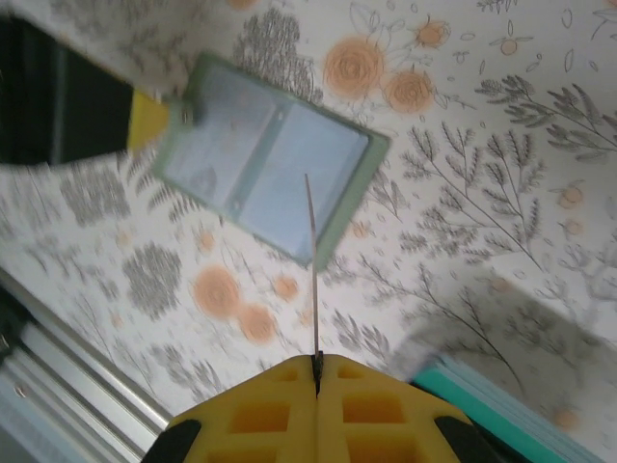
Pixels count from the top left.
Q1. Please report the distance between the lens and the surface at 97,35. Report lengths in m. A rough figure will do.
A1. 0.31 metres.

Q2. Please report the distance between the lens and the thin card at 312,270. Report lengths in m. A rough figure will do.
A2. 0.27 metres.

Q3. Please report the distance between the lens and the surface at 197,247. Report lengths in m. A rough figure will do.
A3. 0.30 metres.

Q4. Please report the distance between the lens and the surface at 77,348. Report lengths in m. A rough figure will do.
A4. 0.34 metres.

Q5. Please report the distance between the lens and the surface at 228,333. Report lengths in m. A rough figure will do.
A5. 0.30 metres.

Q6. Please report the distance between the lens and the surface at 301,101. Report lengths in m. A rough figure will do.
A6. 0.27 metres.

